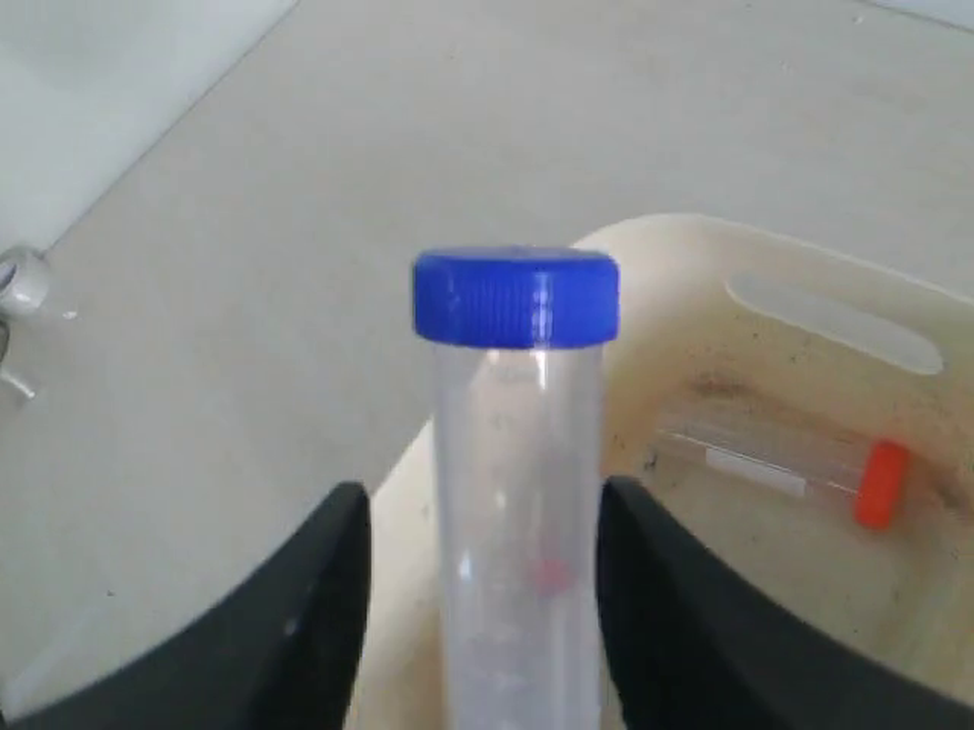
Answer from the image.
**Operator question: how far should I jog the arm left/right and up/down to center on the blue cap?
A) right by 0.5 centimetres, then up by 4.1 centimetres B) right by 0.5 centimetres, then down by 4.1 centimetres**
A)

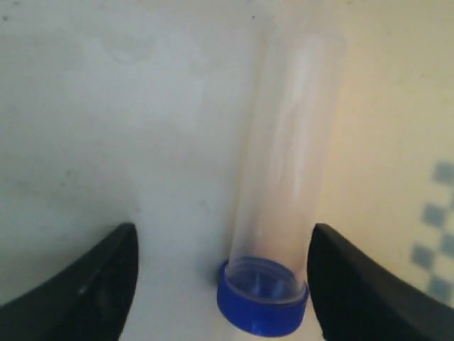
**Operator question: how far should I jog the arm left/right and up/down to center on the blue cap?**
Right by 1.4 centimetres, then down by 1.4 centimetres.

